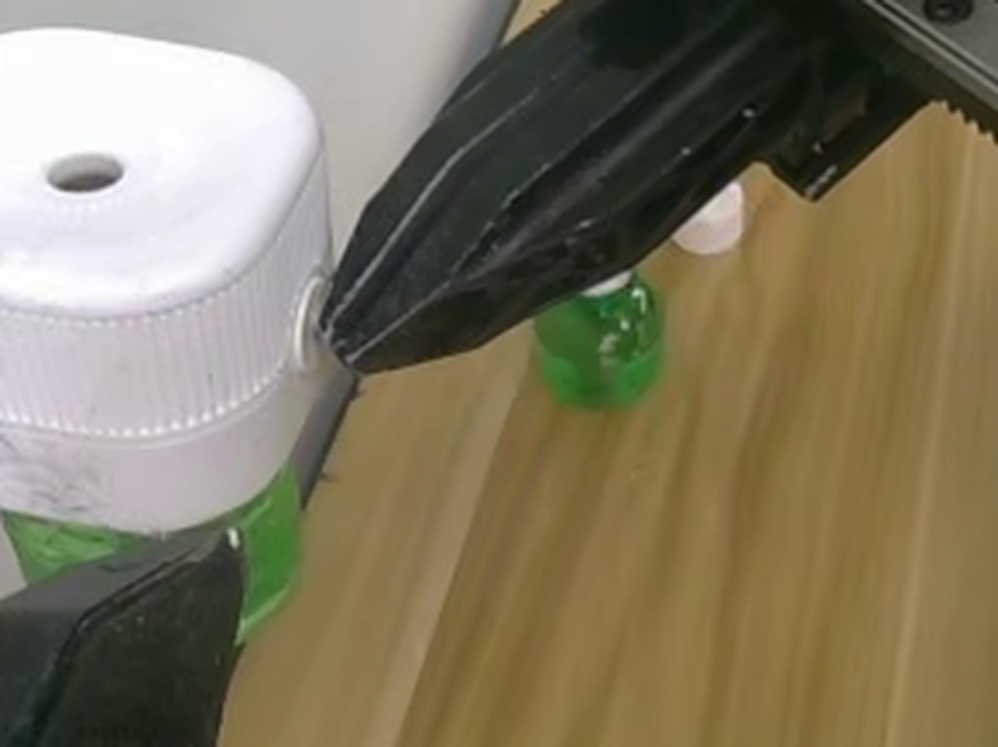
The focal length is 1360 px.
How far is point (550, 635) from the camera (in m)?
0.39
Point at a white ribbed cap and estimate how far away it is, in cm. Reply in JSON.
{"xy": [77, 245], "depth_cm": 14.7}
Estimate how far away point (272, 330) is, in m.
0.16
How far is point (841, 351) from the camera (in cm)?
44.7
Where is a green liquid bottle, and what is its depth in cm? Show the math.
Pixel: (605, 340)
Endpoints: (540, 368), (663, 327)
Apparent size = sqrt((663 - 540)^2 + (368 - 327)^2) = 130 px
Physical size ≈ 4.1 cm
Depth = focal length * physical size / apparent size = 1360 * 4.1 / 130 = 42.9 cm
